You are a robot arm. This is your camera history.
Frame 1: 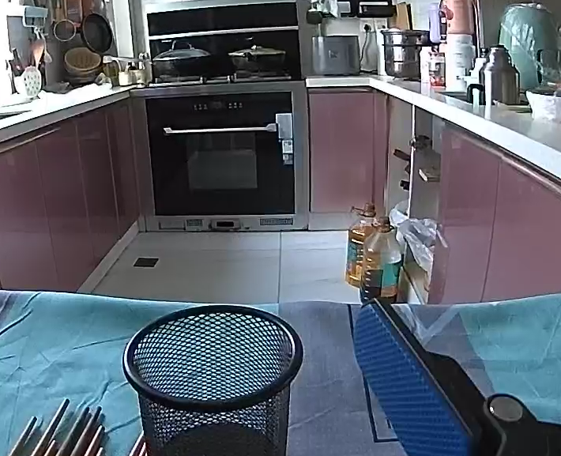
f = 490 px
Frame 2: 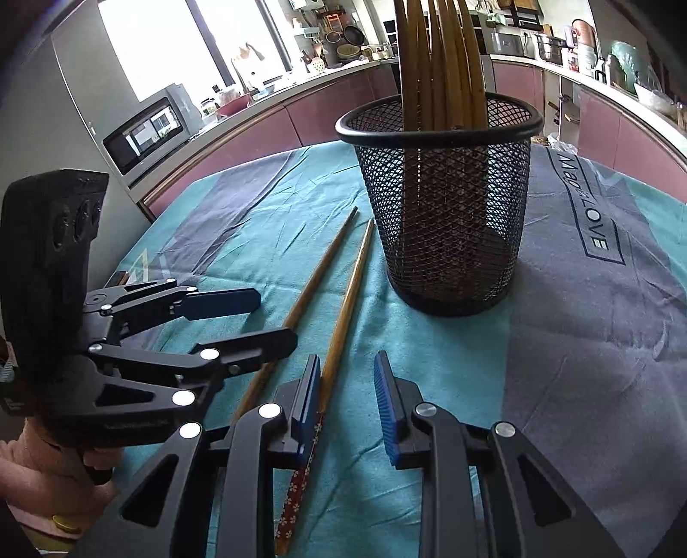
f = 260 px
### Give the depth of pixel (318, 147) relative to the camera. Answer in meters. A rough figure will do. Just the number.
0.3

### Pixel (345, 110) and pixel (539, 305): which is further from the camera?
pixel (345, 110)

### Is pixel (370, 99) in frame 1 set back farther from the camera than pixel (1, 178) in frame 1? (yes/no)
yes

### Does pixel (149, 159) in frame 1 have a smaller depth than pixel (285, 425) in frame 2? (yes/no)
no

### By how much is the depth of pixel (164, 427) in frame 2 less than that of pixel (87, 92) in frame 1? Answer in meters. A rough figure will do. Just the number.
2.1

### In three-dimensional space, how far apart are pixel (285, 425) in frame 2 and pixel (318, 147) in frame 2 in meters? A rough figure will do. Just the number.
0.3

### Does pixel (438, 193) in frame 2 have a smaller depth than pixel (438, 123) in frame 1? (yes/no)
yes

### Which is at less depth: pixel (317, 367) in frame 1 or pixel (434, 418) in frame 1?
pixel (434, 418) in frame 1

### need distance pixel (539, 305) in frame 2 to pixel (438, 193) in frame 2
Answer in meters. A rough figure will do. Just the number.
0.1

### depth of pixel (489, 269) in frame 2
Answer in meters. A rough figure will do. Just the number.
0.1

